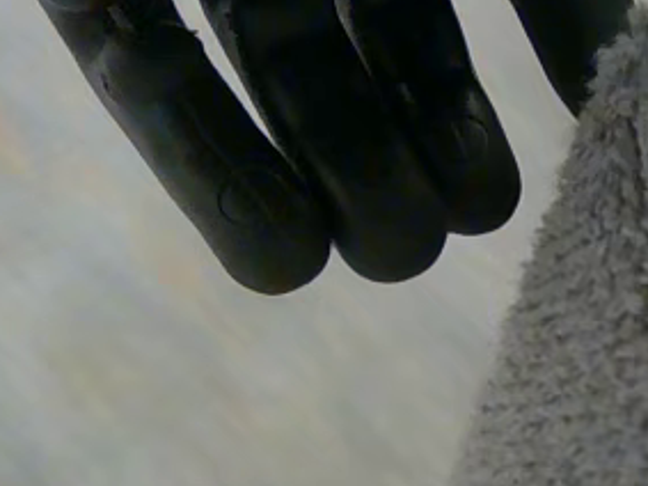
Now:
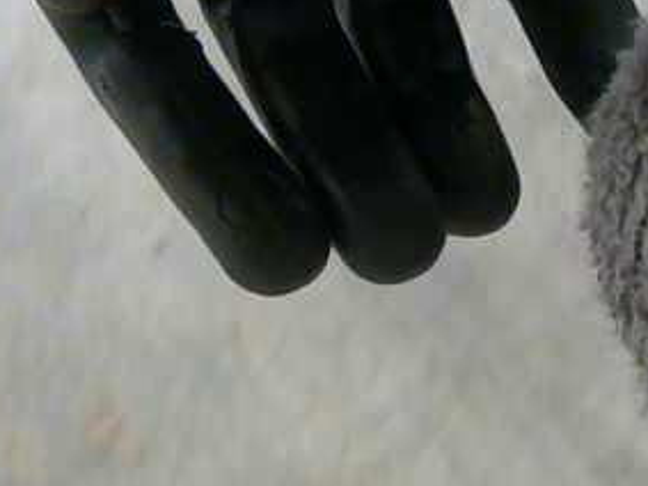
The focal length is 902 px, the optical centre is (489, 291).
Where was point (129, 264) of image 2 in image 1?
hidden
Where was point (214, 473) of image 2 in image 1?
[357, 335]
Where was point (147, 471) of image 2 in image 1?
[285, 326]
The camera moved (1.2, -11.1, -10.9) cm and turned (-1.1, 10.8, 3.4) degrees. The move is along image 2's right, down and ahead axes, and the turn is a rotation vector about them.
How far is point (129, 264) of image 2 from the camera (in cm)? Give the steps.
In image 1: hidden, so can't triangulate
Depth by eye ≈ 68.8 cm
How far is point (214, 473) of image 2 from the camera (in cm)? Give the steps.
In image 1: (357, 335)
Lens distortion: small
With the camera's turn undone = (357, 335) rotated by (1.1, -10.8, -3.4) degrees = (179, 333)
Parallax in y = 333 − 473 = -140 px
Pixels from centre = 333 − 291 = 42 px
Depth = (focal length × move down − pixels from centre × move ahead) ÷ parallax = (902 × (-11.1) − 42 × (-10.9)) ÷ (-140) = (-10012.2 − (-457.8)) ÷ (-140) = -9554.4 ÷ (-140) = 68.2 cm
